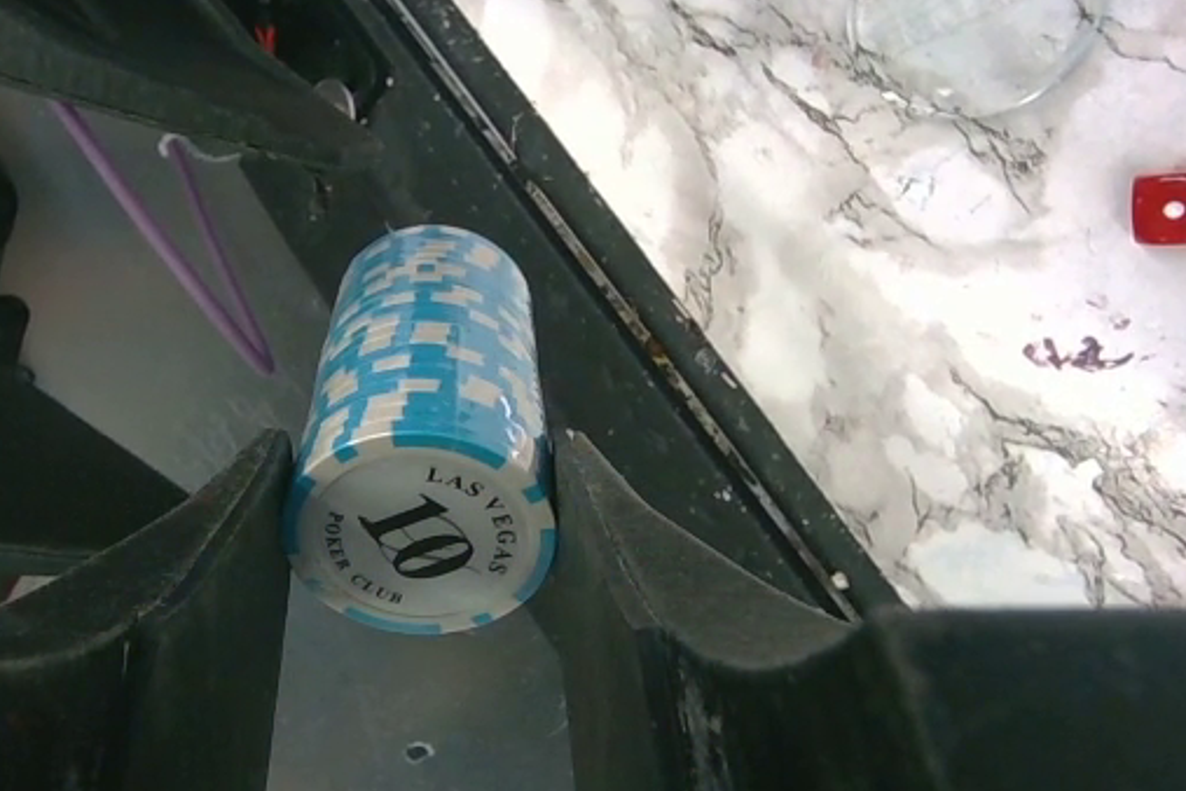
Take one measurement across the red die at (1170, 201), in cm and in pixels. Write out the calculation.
Real size ≈ 1.7 cm
Opposite edges: (1170, 174), (1170, 244)
Size in the image = 244 - 174 = 70 px
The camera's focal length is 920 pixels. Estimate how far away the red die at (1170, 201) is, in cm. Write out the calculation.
Depth = focal length × real size / size in the image = 920 × 1.7 / 70 = 22.3 cm
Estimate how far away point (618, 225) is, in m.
0.348
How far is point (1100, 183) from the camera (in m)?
0.243
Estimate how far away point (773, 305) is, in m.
0.311
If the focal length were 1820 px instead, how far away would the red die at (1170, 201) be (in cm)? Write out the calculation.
Depth = focal length × real size / size in the image = 1820 × 1.7 / 70 = 44.2 cm
